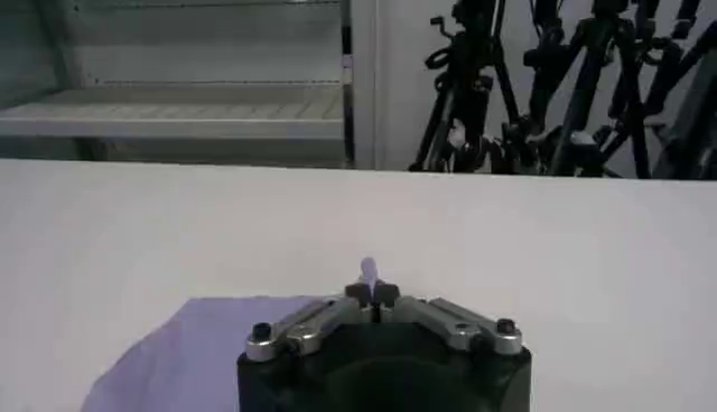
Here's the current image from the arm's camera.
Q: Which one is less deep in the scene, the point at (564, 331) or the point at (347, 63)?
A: It's the point at (564, 331).
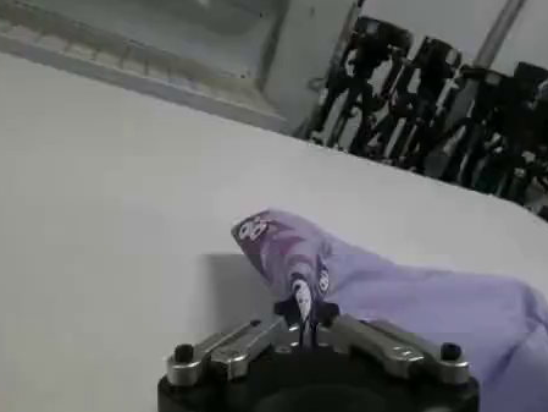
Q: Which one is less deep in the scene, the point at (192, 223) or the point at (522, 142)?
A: It's the point at (192, 223).
